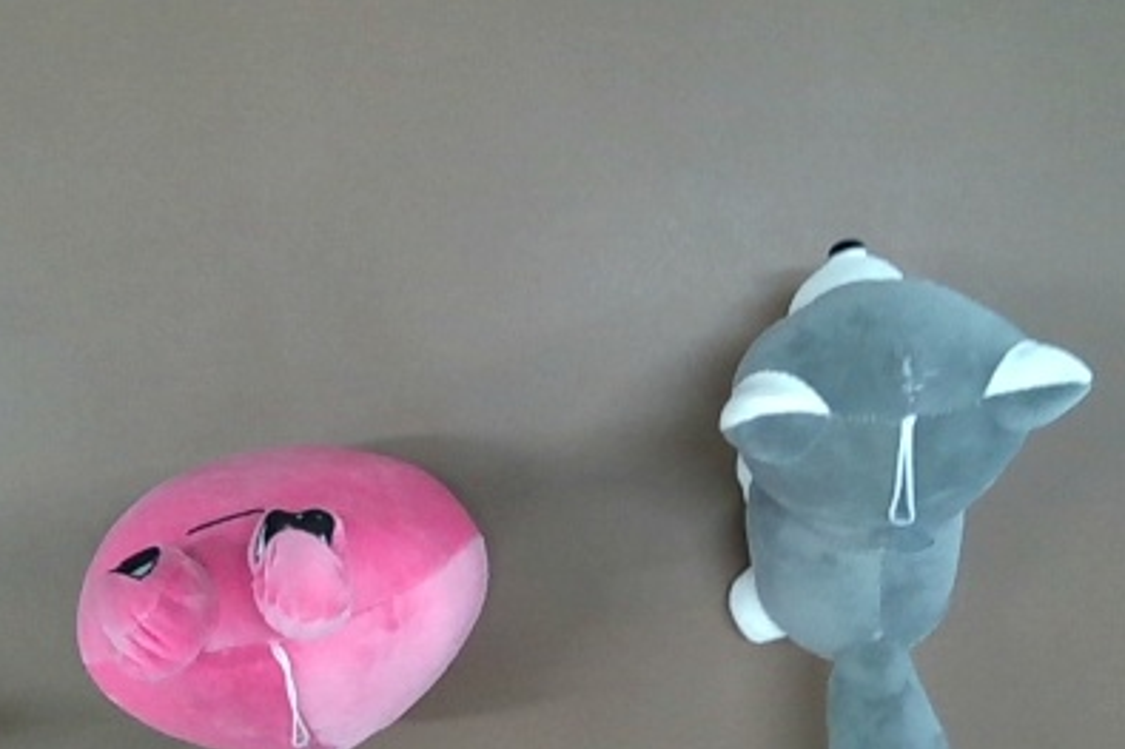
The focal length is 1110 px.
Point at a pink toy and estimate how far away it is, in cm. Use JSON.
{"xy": [286, 602], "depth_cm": 40.4}
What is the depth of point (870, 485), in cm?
43.5
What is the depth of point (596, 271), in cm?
57.3
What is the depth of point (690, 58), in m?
0.557
